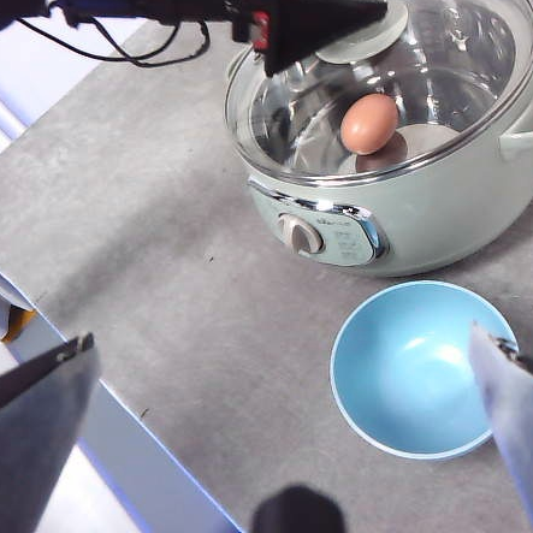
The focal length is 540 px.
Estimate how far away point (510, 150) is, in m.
0.35
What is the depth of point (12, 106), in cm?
143.6
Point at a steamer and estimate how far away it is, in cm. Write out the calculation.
Location: (437, 219)
Opposite edges: (346, 36), (491, 241)
Size in pixels = √((491 − 346)² + (241 − 36)²) = 251 px
Actual size ≈ 18.3 cm
Depth = focal length × actual size ÷ size in pixels = 540 × 18.3 ÷ 251 = 39.4 cm
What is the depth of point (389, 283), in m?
0.46
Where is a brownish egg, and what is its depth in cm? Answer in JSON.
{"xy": [369, 123], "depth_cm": 45.1}
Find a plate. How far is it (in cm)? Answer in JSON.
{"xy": [408, 372], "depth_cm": 39.2}
